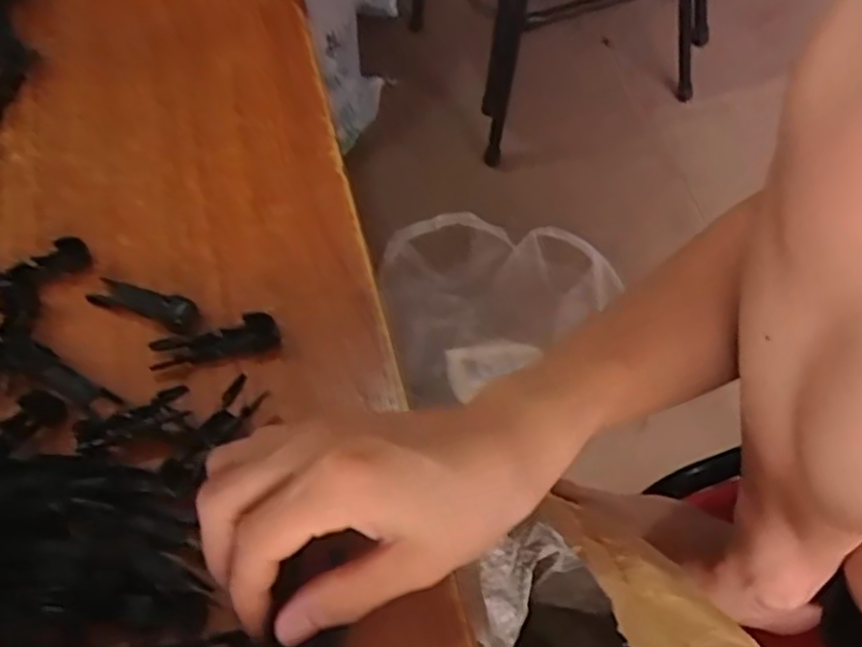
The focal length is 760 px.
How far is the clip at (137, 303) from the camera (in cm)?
35.4
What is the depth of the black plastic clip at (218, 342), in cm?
33.9
